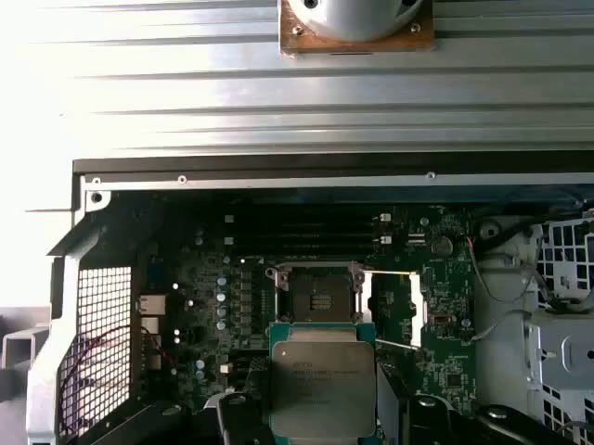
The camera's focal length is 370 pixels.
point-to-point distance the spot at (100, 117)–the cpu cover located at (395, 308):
35.7 cm
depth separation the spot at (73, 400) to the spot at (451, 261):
10.5 cm
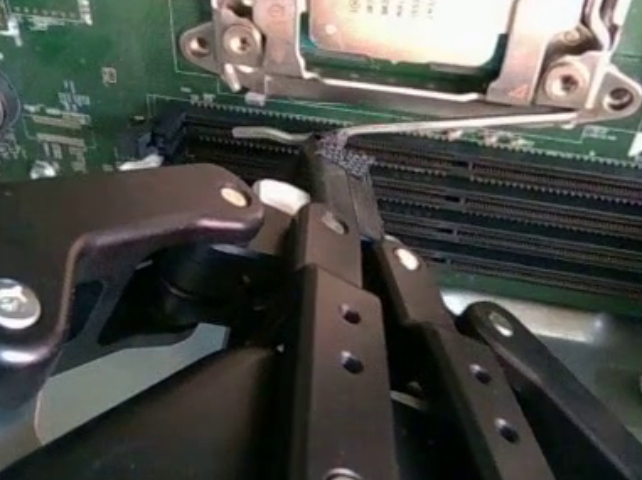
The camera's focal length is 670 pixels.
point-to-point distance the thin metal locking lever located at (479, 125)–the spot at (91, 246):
9.8 cm
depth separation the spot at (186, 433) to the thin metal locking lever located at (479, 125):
8.1 cm
